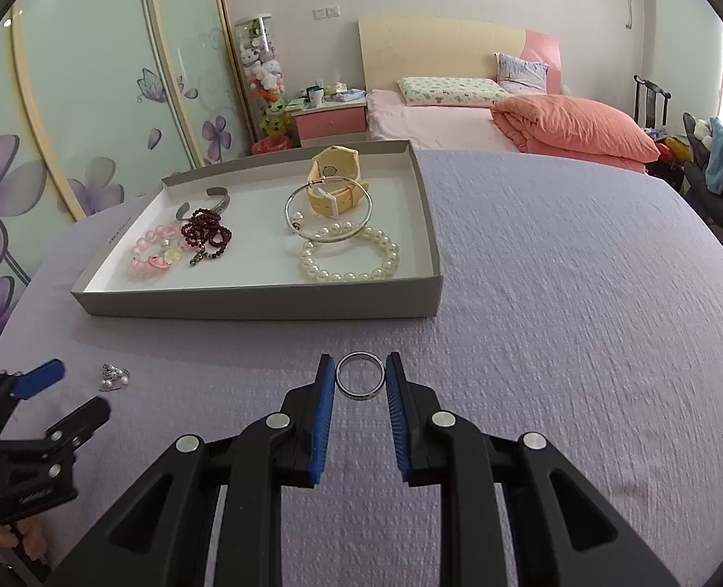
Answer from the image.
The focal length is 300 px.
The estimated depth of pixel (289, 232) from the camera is 24.8 cm.
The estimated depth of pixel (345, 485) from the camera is 12.0 cm.
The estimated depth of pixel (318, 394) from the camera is 9.3 cm.
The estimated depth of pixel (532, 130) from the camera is 87.9 cm.
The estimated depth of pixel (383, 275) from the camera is 19.3 cm.
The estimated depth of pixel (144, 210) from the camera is 29.2 cm.
